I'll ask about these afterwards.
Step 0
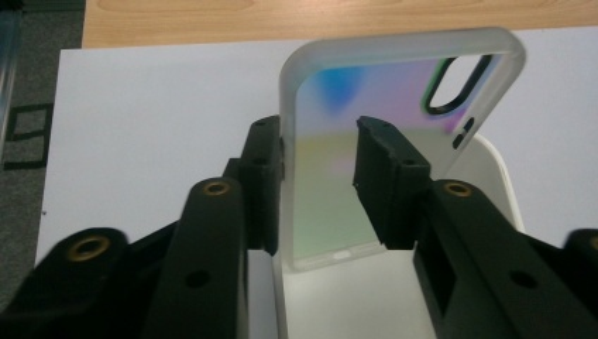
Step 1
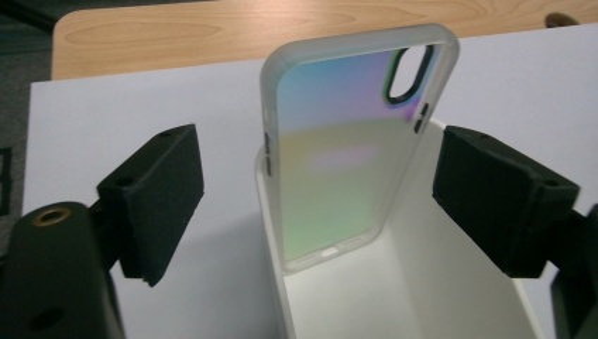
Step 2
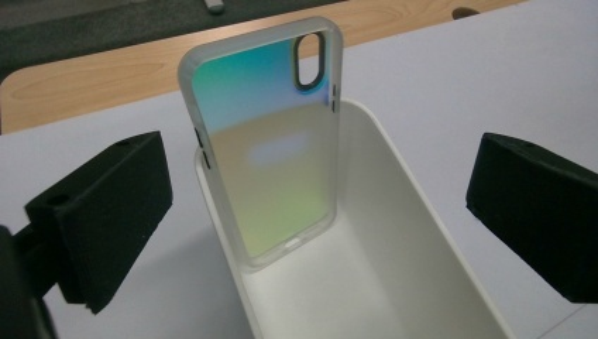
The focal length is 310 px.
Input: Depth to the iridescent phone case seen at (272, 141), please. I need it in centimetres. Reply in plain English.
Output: 16.5 cm from the camera.
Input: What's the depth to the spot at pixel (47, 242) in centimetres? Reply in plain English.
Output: 5.5 cm, roughly.
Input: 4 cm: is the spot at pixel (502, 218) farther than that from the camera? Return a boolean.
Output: true
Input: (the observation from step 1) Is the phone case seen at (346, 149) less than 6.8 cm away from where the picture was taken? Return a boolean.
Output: false
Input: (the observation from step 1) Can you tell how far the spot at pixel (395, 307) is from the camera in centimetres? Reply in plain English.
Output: The camera is 20.0 cm from the spot at pixel (395, 307).
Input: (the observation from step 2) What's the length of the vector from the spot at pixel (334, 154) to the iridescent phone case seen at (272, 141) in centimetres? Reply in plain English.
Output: It's about 4.7 cm.
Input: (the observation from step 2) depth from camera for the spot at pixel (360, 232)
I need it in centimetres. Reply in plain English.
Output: About 22.1 cm from the camera.
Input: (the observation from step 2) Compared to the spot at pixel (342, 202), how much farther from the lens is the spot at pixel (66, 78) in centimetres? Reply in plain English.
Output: It's 6.9 cm deeper.
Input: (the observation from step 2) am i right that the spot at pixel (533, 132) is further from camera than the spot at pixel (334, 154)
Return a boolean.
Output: true
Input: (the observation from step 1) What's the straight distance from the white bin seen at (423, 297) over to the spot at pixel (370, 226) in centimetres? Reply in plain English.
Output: roughly 5.4 cm
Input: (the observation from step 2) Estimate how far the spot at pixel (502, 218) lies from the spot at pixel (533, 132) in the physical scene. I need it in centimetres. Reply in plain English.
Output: Straight line: 29.1 cm.
